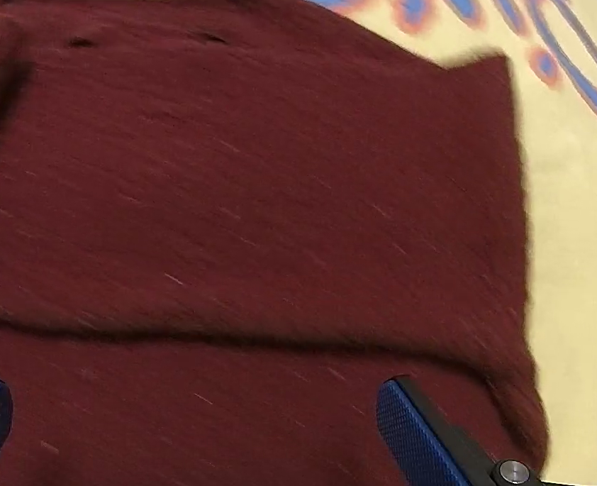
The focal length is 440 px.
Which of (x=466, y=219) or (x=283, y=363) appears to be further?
(x=466, y=219)

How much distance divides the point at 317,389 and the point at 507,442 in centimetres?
9.9

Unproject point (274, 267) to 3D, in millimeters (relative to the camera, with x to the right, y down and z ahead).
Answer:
(-10, 10, 172)

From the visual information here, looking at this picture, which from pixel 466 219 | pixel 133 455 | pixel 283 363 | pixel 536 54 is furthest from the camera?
pixel 536 54

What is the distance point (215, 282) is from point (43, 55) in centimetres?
15.5

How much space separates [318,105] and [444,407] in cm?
14.7

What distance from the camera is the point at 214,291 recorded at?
0.164m

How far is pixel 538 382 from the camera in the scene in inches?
7.61

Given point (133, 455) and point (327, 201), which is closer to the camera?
point (133, 455)

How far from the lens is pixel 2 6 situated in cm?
20.2

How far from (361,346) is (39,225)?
5.54 inches

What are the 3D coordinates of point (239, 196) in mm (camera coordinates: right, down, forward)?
(-24, -19, 180)

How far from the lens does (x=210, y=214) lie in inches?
6.87

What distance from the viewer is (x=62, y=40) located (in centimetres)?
19.7

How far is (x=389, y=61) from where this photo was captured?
0.233 meters

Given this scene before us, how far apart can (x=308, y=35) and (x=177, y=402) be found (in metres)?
0.199

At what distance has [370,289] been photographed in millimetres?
176

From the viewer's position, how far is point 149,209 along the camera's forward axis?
0.558ft

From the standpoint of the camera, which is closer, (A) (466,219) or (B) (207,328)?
(B) (207,328)

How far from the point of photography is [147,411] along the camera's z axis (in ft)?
0.486

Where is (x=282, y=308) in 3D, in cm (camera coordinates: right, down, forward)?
(-0.6, 2.5, 16.7)

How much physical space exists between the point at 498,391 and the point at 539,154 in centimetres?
15.4

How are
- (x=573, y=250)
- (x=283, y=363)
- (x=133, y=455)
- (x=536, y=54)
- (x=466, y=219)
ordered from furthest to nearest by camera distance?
(x=536, y=54)
(x=573, y=250)
(x=466, y=219)
(x=283, y=363)
(x=133, y=455)
